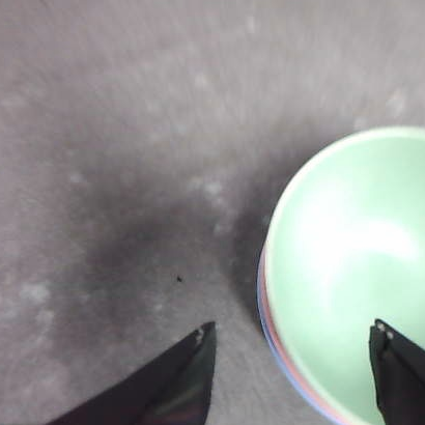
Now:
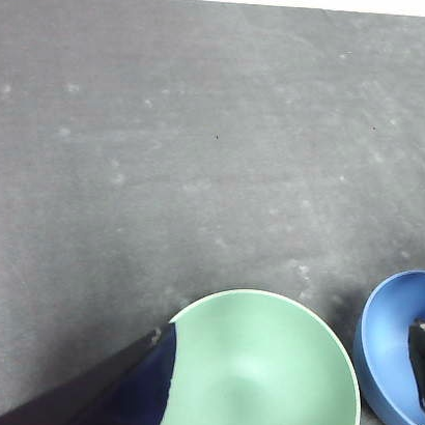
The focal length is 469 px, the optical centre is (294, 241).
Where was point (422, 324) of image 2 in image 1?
on the gripper
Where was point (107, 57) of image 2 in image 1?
out of view
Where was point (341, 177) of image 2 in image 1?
[251, 22]
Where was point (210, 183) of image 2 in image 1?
[49, 83]
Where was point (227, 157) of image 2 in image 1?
[68, 30]
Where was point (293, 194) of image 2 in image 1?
[182, 68]
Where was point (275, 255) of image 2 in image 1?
[168, 176]
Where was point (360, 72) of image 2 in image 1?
out of view
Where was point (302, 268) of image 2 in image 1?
[211, 187]
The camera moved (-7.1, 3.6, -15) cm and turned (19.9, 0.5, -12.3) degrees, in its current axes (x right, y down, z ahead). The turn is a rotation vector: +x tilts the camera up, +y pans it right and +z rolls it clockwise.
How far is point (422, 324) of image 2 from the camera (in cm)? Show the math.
In image 1: it moves with the camera, so can't triangulate
Estimated depth ≈ 12.8 cm
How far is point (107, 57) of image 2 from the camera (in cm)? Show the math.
In image 1: out of view, so can't triangulate
Estimated depth ≈ 58.1 cm
